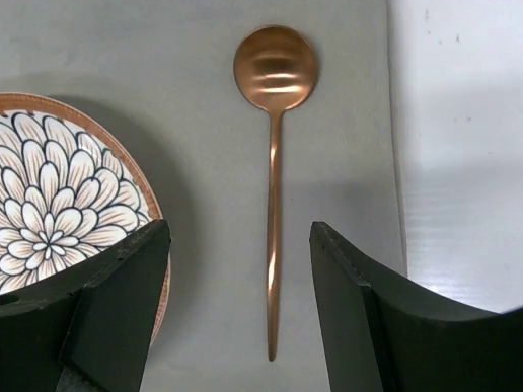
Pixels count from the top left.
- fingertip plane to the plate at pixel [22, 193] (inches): 3.5
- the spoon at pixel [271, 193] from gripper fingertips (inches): 4.2
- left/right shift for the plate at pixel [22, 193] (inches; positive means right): -6.2
